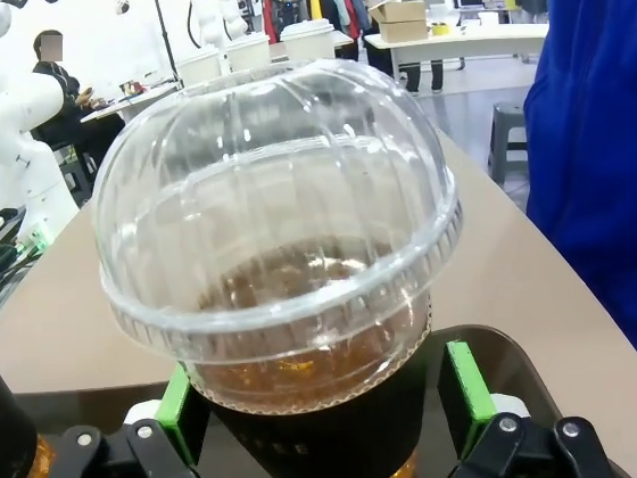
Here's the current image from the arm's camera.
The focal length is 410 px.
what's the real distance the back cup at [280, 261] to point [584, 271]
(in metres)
0.382 metres.
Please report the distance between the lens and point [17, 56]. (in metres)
2.448 metres.
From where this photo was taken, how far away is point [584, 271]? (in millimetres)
352 millimetres.
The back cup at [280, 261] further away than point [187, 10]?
No.
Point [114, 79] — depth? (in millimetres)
2402 millimetres.
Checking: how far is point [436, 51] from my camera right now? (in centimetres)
167.8 centimetres.
